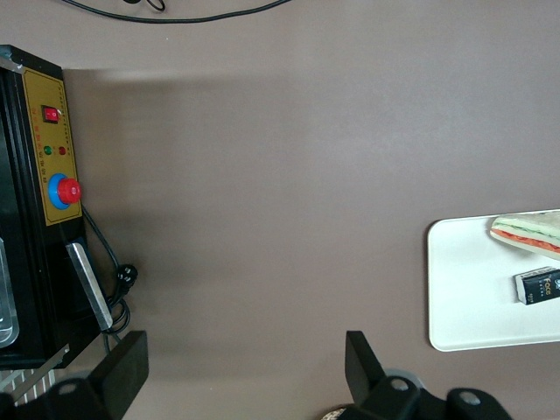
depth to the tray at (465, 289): 0.63 metres
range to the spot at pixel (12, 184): 0.42 metres
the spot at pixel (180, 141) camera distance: 0.57 metres
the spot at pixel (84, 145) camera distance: 0.56 metres
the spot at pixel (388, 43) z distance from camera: 0.56 metres
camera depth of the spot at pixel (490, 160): 0.59 metres
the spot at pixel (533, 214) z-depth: 0.59 metres
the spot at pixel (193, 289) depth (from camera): 0.61 metres
